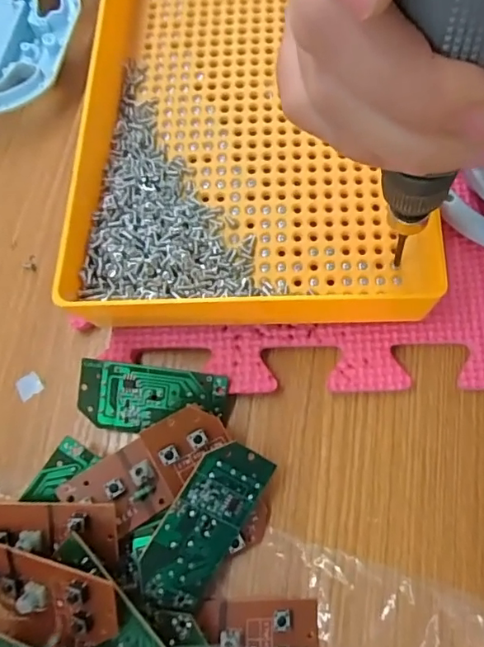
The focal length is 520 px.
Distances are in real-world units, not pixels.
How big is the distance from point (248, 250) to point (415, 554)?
0.461 feet

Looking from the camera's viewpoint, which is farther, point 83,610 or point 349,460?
point 349,460

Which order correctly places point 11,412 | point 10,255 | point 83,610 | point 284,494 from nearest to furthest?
point 83,610 → point 284,494 → point 11,412 → point 10,255

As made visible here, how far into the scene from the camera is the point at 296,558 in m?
0.202

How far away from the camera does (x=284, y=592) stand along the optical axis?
200 mm

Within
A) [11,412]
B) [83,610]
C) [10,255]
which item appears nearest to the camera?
[83,610]

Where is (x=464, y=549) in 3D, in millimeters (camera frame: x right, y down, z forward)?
(87, 87, 194)

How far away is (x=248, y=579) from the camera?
0.202 m

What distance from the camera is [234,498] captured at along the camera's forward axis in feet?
0.650

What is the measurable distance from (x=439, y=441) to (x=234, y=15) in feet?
0.776

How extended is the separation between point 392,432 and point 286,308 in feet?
0.228

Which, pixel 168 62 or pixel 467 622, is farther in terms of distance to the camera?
pixel 168 62

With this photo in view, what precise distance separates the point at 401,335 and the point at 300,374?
4.7 centimetres

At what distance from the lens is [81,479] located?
20.9 centimetres

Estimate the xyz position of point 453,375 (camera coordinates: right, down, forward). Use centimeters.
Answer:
(9.3, 2.2, 21.7)

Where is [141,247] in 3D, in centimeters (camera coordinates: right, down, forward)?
(-4.0, -3.2, 22.1)

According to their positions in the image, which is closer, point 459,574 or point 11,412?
point 459,574

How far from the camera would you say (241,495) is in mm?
199

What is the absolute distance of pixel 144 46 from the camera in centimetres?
27.3

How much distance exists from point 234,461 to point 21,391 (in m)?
0.105

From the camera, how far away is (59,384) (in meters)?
0.240

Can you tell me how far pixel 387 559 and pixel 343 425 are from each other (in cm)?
5.4

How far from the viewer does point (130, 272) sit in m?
0.218
